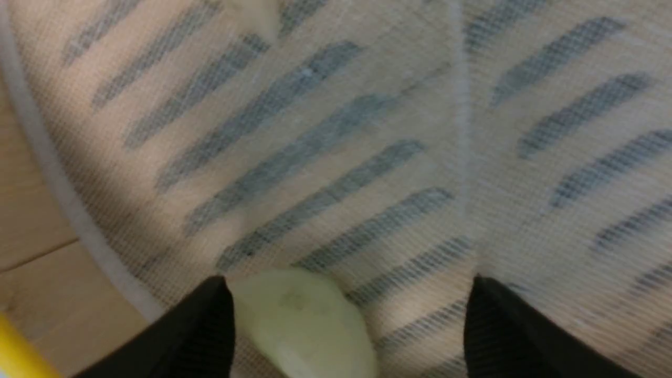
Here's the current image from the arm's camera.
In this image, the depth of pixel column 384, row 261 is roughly 12 centimeters.
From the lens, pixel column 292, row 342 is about 12 centimeters away.
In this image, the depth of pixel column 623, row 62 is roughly 10 centimeters.
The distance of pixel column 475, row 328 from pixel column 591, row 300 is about 3 centimeters.
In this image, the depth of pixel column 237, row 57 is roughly 12 centimeters.
